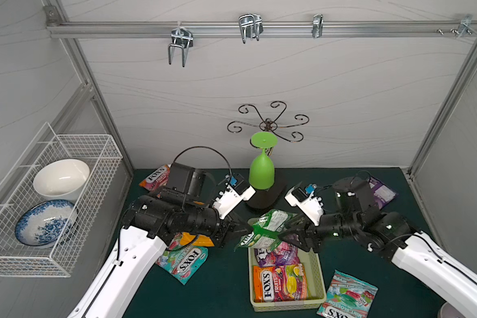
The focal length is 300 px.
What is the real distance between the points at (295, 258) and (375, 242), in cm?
45.2
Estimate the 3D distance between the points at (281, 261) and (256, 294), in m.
0.131
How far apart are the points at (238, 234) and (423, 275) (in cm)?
37.6
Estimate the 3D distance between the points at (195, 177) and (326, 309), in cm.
56.2
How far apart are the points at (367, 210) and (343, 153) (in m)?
0.703
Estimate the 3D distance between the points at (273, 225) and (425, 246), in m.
0.327
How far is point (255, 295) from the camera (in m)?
0.888
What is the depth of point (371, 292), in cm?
88.9
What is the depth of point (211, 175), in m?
0.584
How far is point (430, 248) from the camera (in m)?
0.489
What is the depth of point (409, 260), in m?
0.497
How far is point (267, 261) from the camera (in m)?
0.958
